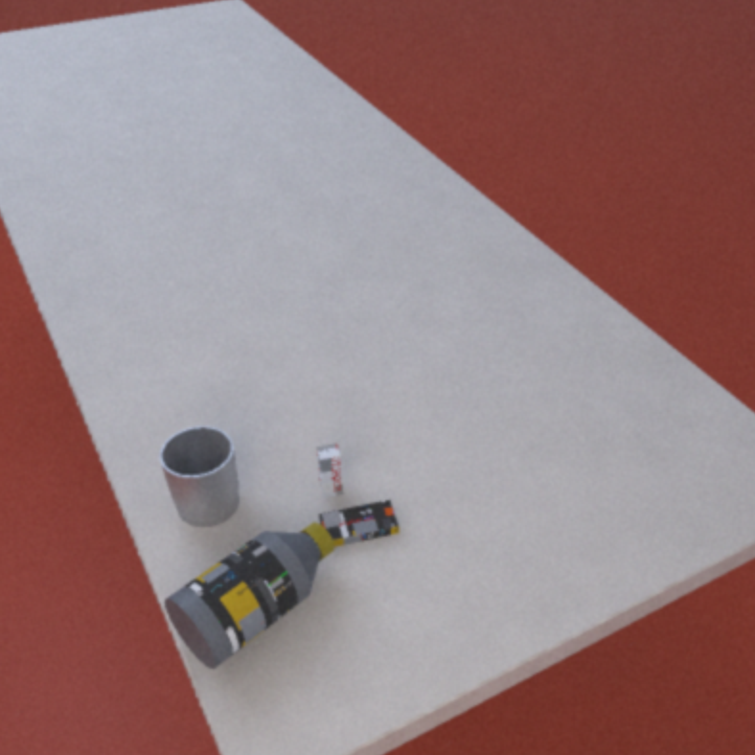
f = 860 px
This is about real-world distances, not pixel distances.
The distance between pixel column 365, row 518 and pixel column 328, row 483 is 49mm.
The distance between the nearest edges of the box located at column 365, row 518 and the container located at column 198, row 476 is 75mm.
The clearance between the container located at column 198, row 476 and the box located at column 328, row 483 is 72mm.
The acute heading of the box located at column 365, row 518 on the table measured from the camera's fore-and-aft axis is 77 degrees.
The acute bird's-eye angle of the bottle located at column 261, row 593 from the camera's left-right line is 44 degrees.
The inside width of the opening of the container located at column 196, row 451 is 58mm.
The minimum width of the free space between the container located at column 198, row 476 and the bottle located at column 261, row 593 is 62mm.
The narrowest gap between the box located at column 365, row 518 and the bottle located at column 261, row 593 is 13mm.
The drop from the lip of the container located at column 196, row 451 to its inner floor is 62mm.
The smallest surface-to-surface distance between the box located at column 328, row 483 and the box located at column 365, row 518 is 25mm.
